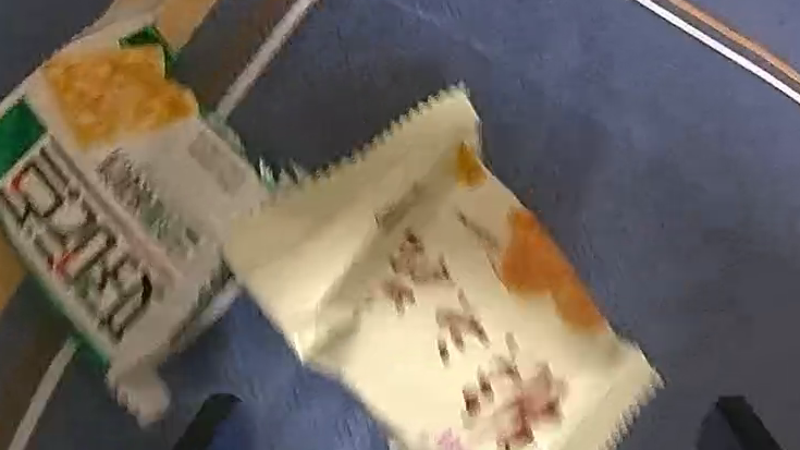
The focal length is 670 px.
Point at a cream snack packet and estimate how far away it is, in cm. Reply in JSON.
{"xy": [398, 267], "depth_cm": 13.2}
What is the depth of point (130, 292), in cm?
11.2
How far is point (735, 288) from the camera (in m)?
0.169
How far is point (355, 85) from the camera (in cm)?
16.1
